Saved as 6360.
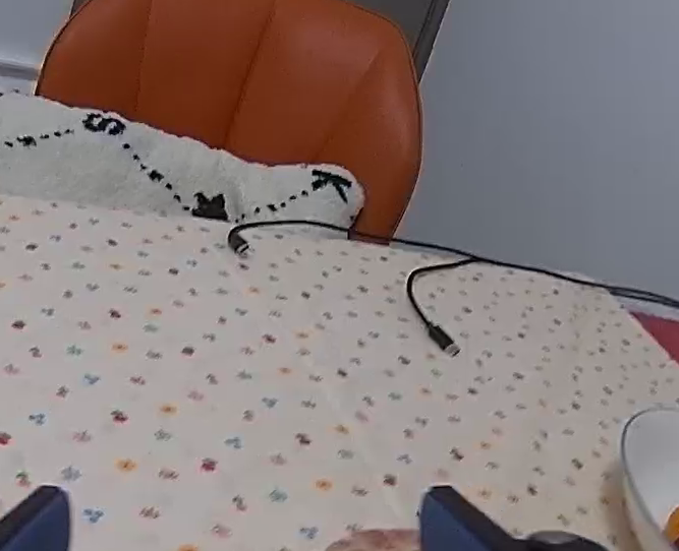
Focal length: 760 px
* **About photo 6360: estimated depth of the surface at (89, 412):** 31.7 centimetres
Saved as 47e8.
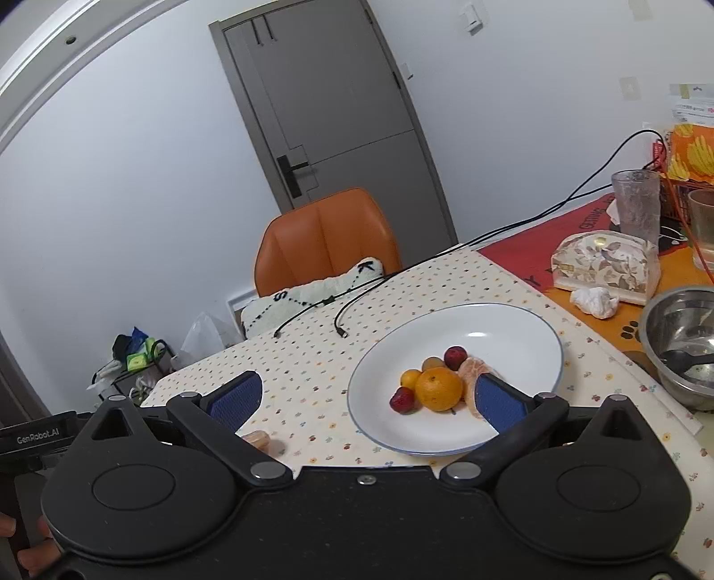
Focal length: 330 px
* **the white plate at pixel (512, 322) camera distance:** 32.7 centimetres
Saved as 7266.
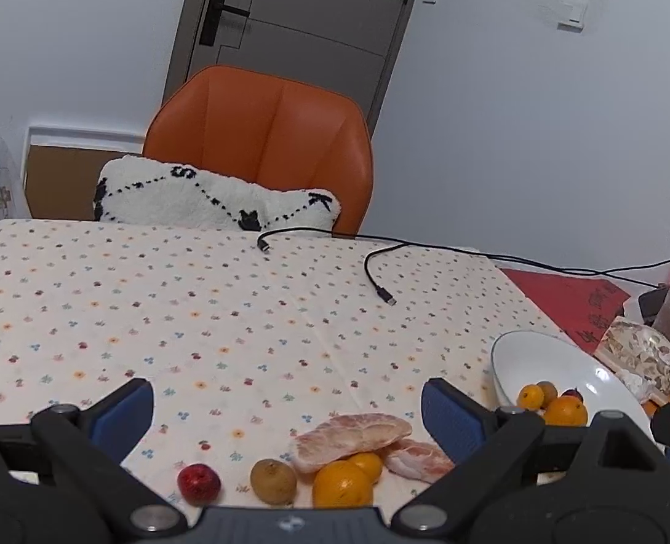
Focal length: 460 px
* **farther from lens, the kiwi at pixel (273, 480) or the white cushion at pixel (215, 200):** the white cushion
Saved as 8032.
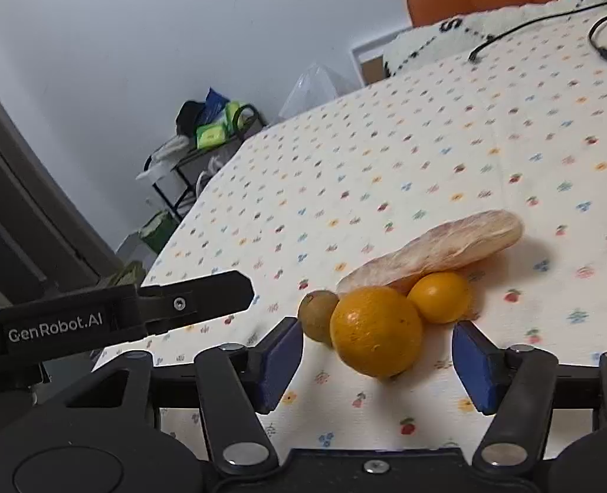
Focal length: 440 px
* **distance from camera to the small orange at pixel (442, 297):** 17.9 centimetres
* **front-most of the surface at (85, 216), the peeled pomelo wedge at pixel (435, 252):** the peeled pomelo wedge at pixel (435, 252)
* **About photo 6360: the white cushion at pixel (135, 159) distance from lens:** 82.3 centimetres
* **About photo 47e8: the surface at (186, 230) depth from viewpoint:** 162.6 centimetres
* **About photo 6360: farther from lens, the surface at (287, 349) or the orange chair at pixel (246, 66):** the orange chair at pixel (246, 66)
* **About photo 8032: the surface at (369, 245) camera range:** 26.4 centimetres
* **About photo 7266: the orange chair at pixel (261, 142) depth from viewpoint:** 95.0 centimetres
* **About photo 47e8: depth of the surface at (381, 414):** 30.5 centimetres
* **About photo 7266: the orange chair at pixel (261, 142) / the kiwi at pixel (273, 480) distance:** 82.3 centimetres
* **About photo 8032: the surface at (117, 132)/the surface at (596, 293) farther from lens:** the surface at (117, 132)
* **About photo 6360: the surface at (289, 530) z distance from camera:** 29.8 centimetres
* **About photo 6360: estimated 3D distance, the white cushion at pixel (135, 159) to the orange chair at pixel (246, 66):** 21.7 centimetres
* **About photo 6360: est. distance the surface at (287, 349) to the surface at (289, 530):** 14.4 centimetres
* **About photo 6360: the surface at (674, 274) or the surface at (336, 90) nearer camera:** the surface at (336, 90)
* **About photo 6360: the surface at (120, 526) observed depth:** 26.6 centimetres
